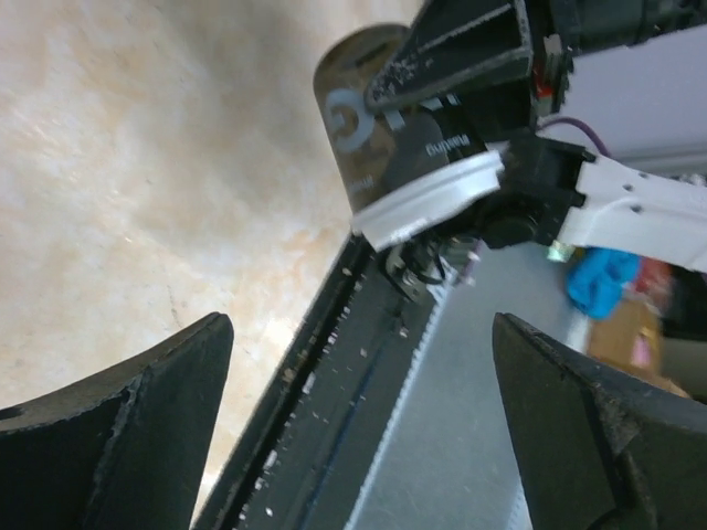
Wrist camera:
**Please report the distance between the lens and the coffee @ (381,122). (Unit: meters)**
0.239 m

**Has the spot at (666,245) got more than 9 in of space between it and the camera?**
Yep

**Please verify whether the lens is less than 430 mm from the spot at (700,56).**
Nope

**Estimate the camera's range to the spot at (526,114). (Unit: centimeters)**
28.1 cm

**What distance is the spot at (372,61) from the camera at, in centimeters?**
24.7 cm

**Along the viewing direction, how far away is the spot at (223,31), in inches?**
12.5 in

